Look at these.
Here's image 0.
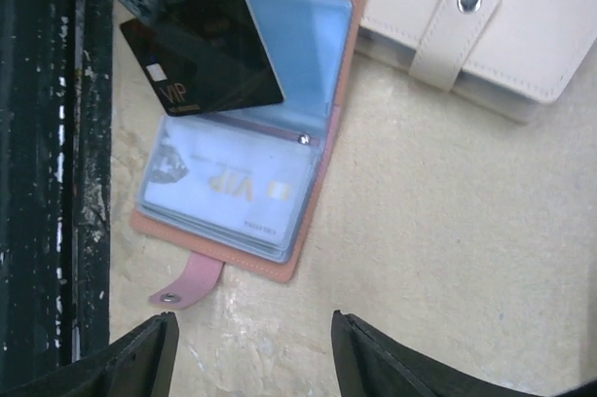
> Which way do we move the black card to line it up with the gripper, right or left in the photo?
right
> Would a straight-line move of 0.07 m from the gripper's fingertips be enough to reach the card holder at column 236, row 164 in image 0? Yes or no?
no
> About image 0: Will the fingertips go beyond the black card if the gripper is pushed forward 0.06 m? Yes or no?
no
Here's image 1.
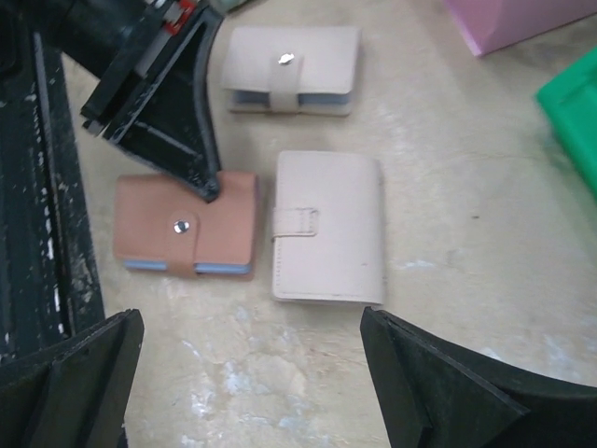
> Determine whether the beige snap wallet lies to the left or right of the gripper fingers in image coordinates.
right
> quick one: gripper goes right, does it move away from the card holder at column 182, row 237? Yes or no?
yes
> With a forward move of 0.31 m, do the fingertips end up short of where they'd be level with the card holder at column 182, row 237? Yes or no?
no
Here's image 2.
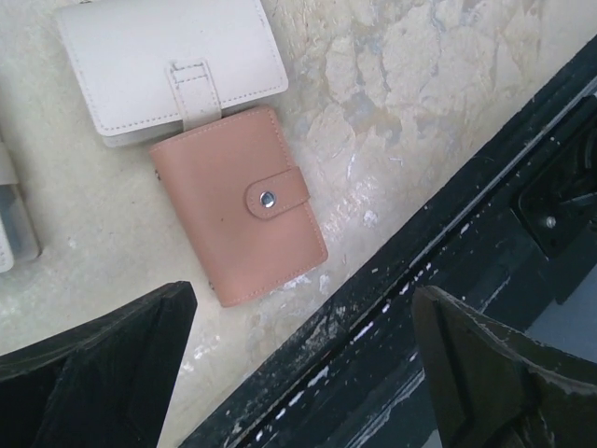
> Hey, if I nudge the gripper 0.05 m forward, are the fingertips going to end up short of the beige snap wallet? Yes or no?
yes
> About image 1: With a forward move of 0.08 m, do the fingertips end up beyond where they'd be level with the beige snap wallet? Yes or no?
no
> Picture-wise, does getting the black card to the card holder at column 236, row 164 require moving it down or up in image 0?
down
